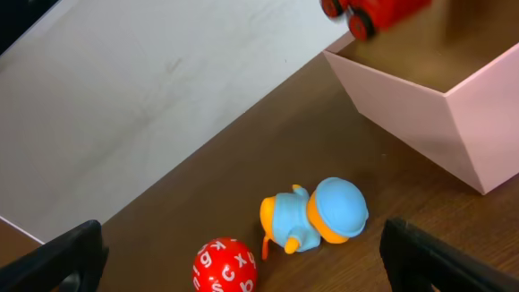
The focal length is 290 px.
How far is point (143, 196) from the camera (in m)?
0.659
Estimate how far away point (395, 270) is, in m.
0.087
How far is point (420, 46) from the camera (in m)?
0.361
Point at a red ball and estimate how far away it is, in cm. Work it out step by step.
Pixel: (224, 264)
Opposite edges: (193, 265), (256, 265)
Size in the image = 256 - 193 = 63 px
True size: about 6.0 cm
Depth = focal length * true size / size in the image = 290 * 6.0 / 63 = 27.6 cm
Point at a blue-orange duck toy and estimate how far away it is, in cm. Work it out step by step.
Pixel: (302, 217)
Opposite edges: (263, 225), (365, 203)
Size in the image = sqrt((365 - 263)^2 + (225 - 203)^2) = 104 px
True size: about 10.1 cm
Depth = focal length * true size / size in the image = 290 * 10.1 / 104 = 28.2 cm
